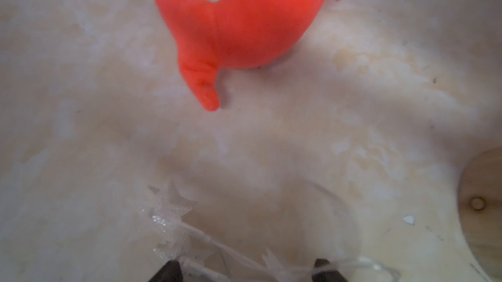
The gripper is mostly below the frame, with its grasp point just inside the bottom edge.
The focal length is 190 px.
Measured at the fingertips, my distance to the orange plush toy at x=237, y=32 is four inches.
